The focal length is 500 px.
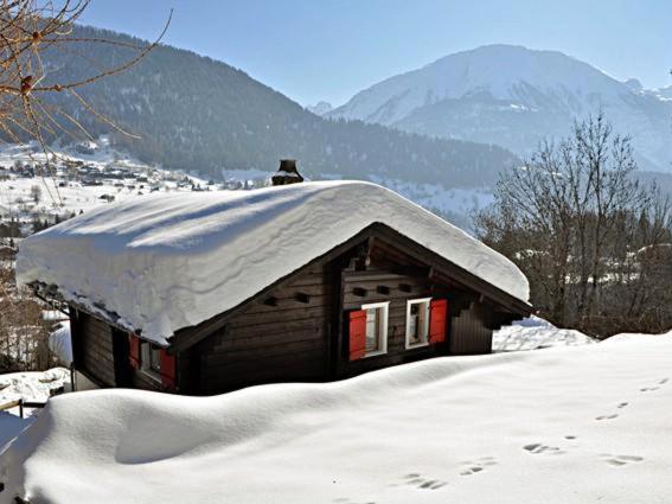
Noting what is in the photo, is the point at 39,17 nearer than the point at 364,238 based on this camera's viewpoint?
Yes

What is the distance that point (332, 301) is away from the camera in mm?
8852

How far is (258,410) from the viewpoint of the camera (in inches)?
177

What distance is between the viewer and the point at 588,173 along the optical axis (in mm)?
22378

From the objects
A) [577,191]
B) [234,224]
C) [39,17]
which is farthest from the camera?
[577,191]

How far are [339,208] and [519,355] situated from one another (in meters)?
3.58

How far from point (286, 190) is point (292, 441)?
521 centimetres

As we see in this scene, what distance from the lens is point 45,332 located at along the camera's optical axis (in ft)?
113

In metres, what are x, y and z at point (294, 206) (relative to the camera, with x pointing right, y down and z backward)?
(-0.65, -0.70, -7.74)

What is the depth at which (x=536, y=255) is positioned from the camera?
22.9m

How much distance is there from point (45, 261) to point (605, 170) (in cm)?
2241

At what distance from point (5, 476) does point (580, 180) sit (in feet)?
80.8

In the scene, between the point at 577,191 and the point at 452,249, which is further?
the point at 577,191

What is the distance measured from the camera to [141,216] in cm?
955

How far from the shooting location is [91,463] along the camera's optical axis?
12.1 ft

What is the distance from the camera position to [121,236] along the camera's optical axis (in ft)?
27.9

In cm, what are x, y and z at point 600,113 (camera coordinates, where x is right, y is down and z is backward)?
(1151, -604, -2158)

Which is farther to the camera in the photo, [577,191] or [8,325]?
[8,325]

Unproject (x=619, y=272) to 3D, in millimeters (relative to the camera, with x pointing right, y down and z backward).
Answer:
(13090, 931, -22892)

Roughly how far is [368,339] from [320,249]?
12.6ft

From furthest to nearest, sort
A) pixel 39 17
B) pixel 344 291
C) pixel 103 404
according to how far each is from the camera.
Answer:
1. pixel 344 291
2. pixel 103 404
3. pixel 39 17

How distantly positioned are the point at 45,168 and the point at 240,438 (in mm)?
2626

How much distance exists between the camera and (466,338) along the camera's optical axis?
36.7 ft
